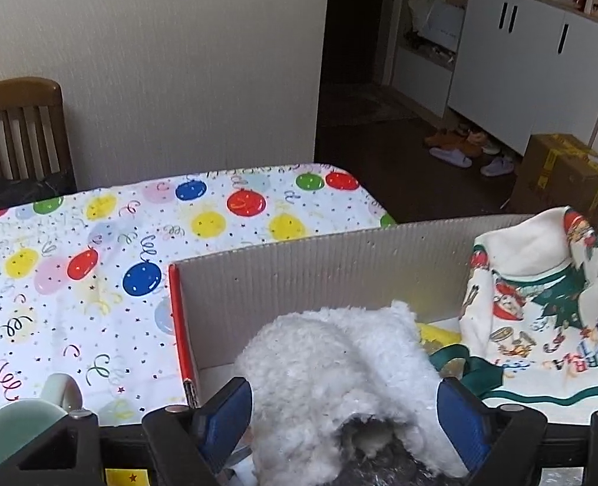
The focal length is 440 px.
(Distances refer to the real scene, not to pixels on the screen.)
**How far is the spot at pixel column 31, row 432 away from the spot at pixel column 112, row 366?**
10.5 cm.

**Find the depth of the spot at pixel column 481, row 206.**
182.9 cm.

**Which is further into the scene, the spot at pixel column 31, row 432 or the spot at pixel column 67, row 142?**
The spot at pixel column 67, row 142.

**The spot at pixel column 192, row 202 closer than 100 cm to the lens? True or false?**
True.

**Which is the more faraway one, the spot at pixel column 559, row 416 or the spot at pixel column 112, row 366?**
The spot at pixel column 112, row 366.

**Could you estimate how far the spot at pixel column 135, row 158 is from the camera?**
113.6 cm.

**Kindly provide the distance between the spot at pixel column 481, row 206 and the spot at pixel column 559, row 416.**
181.3 cm.

